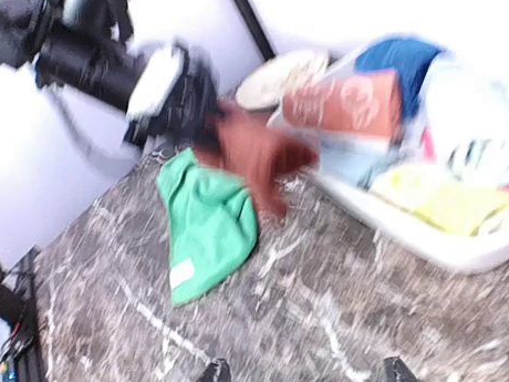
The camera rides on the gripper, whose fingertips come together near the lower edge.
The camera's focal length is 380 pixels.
Prompt: Is the pointing axis of your fingers within 2cm of the brown towel at <259, 154>? True or false?
Response: false

Prompt: Is it a move to the right to line the TCP up with the bright green towel at <207, 202>? True or false?
Response: false

Prompt: How far does the small white tag at <183, 271> sit from the gripper fingertips? Reply in plain English.
Response: The fingertips are 40cm from the small white tag at <183, 271>.

Prompt: how far is the brown towel at <259, 154> in front of gripper along the direction its pointing
Reply in plain English.
Response: Estimated 22cm.

Prompt: Along the approach direction, how far is the bright green towel at <207, 202> past the fingertips? Reply in plain English.
Response: About 37cm along the axis.

